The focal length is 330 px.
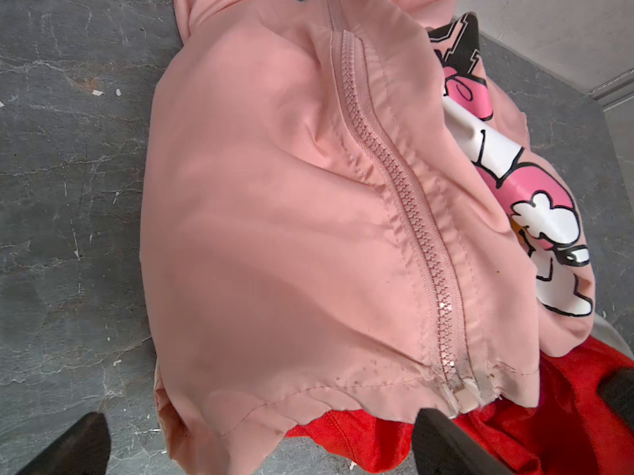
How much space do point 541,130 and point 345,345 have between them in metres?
0.586

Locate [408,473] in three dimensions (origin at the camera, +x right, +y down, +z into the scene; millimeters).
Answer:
(72, 181, 282)

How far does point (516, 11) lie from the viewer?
574mm

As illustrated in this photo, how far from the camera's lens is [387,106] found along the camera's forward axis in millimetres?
166

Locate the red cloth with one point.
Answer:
(533,441)

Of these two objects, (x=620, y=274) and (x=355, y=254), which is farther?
(x=620, y=274)

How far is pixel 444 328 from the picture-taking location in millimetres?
148

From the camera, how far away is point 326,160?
0.166m

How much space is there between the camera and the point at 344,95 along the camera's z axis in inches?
6.73

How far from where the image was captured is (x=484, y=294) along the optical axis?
0.152 metres

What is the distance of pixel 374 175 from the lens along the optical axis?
162 millimetres

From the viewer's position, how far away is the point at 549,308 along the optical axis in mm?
180

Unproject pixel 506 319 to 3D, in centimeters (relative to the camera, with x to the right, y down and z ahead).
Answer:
(7.6, 3.2, 15.1)

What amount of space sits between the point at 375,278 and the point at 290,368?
0.050m

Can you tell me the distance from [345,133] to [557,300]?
0.126m

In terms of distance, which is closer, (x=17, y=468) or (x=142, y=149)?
(x=17, y=468)

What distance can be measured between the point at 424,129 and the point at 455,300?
7.2 centimetres
